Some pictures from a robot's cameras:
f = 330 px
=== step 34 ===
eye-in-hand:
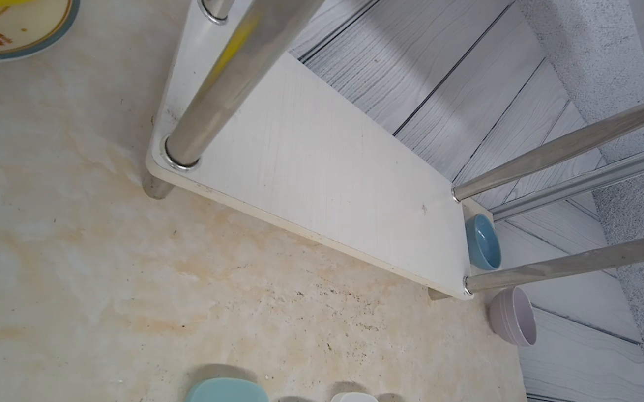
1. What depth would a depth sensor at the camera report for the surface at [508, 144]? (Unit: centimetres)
Roughly 71.1 cm.
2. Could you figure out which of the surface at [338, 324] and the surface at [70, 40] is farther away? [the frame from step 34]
The surface at [338, 324] sits farther back.
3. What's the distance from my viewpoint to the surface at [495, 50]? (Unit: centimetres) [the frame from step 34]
The camera is 53.6 cm from the surface at [495, 50].
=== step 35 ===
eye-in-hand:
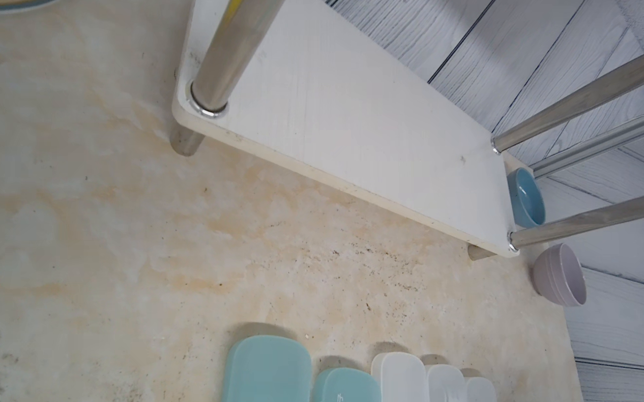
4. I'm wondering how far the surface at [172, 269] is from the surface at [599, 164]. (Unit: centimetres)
Estimated: 90.9 cm.
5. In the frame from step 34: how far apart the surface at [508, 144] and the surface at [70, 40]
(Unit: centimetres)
I'd say 73.3 cm.
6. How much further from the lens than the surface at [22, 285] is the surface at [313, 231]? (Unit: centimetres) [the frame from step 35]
About 15.5 cm further away.
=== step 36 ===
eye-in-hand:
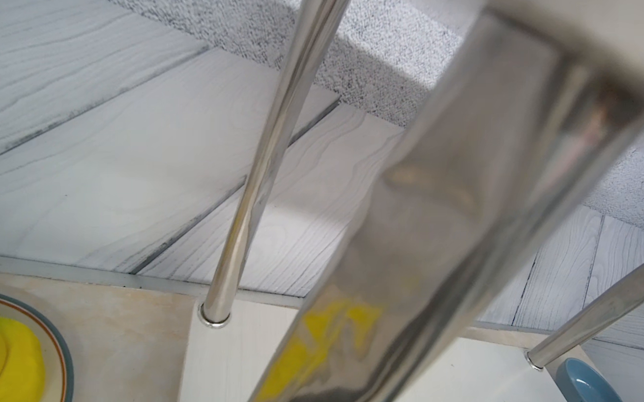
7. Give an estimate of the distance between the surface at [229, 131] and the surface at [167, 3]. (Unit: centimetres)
About 9.7 cm.
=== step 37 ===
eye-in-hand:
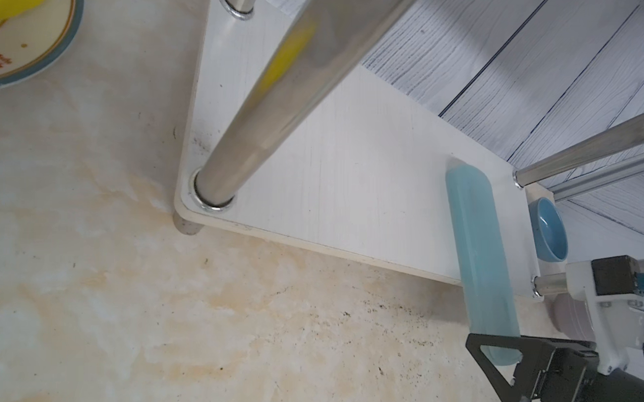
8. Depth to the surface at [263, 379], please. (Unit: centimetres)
Roughly 26.0 cm from the viewpoint.
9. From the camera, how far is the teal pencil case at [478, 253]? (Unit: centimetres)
It's 36.1 cm away.
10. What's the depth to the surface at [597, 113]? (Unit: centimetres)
Its depth is about 61.0 cm.
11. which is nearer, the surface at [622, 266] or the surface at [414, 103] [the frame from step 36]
That would be the surface at [414, 103].
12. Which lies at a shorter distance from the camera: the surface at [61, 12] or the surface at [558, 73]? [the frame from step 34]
The surface at [61, 12] is closer to the camera.
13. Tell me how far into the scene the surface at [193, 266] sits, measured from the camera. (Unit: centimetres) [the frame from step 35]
About 26.5 cm.
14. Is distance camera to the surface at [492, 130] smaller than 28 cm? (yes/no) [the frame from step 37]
No.
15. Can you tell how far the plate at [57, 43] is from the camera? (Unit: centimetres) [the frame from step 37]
I'd estimate 23.5 cm.
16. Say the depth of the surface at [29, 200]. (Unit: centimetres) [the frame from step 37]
Somewhere near 21.0 cm.
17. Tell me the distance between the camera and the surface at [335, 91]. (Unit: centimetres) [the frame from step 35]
Somewhere near 34.6 cm.
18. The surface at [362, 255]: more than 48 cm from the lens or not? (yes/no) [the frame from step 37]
No.
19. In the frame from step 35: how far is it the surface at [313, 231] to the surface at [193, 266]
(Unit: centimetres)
Just about 13.2 cm.
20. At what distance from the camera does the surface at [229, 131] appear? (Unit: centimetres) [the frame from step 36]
About 31.1 cm.
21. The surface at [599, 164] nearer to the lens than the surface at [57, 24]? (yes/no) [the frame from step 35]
No.
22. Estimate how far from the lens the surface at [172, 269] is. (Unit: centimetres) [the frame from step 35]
Depth: 25.4 cm.
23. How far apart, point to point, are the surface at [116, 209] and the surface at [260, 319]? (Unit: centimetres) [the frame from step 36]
Estimated: 17.6 cm.
